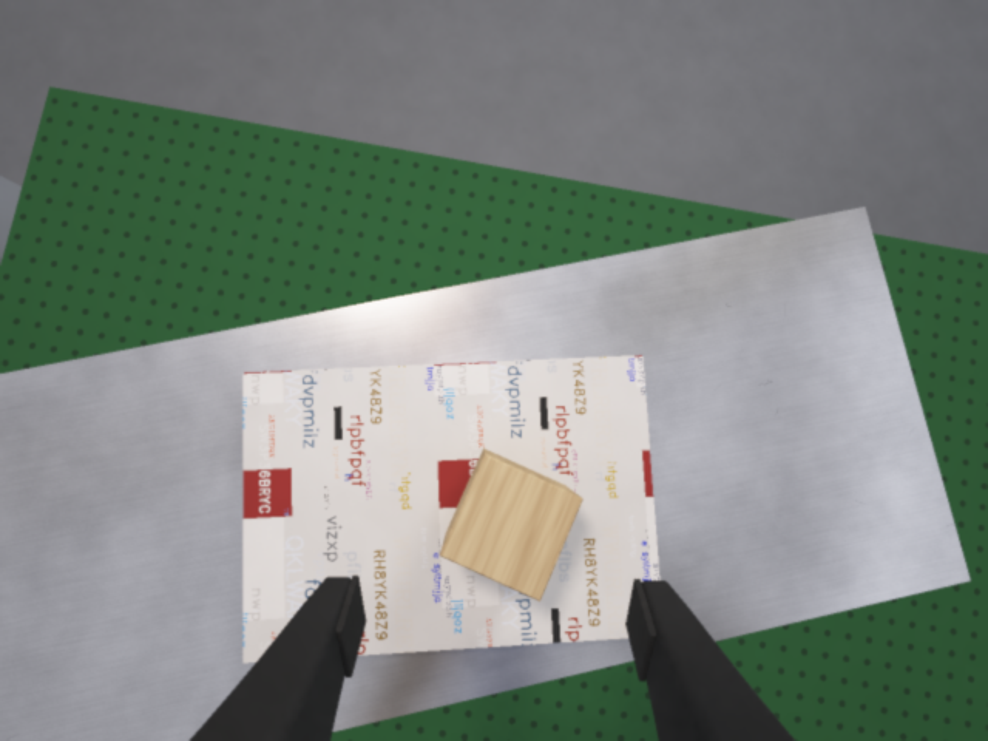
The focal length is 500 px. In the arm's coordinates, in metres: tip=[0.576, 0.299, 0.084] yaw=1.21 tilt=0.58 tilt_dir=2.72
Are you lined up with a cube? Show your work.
Cube: pixel (511, 524)
Where the gripper would land: (487, 518)
Gap right in the picture ≈ 0.011 m
Gap up in the picture ≈ -0.002 m
Picture right, in the arm's axes = (cos(yaw), sin(yaw)) = (cos(1.21), sin(1.21)) = (0.353, 0.936)
Picture up, in the arm's axes = (-sin(yaw), cos(yaw)) = (-0.936, 0.353)
Move = gap right · picture right + gap up · picture up = 0.011 · (0.353, 0.936) + (-0.002) · (-0.936, 0.353) = (0.006, 0.010) m
Goal = tip + move = (0.576, 0.299) + (0.006, 0.010) = (0.582, 0.309) m
Distance to move = √(0.006² + 0.010²) = 0.012 m
Lined up (within 0.02 m)? 0.012 < 0.02, so yes
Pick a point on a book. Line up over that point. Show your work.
Book: pixel (405, 477)
Where the gripper would land: (487, 518)
Gap right in the picture ≈ -0.043 m
Gap up in the picture ≈ 0.012 m
Picture right, in the arm's axes = (cos(yaw), sin(yaw)) = (cos(1.21), sin(1.21)) = (0.353, 0.936)
Picture up, in the arm's axes = (-sin(yaw), cos(yaw)) = (-0.936, 0.353)
Move = gap right · picture right + gap up · picture up = -0.043 · (0.353, 0.936) + 0.012 · (-0.936, 0.353) = (-0.026, -0.036) m
Goal = tip + move = (0.576, 0.299) + (-0.026, -0.036) = (0.550, 0.263) m
Distance to move = √((-0.026)² + (-0.036)²) = 0.044 m
Lined up before the move (within 0.02 m)? 0.044 ≥ 0.02, so no
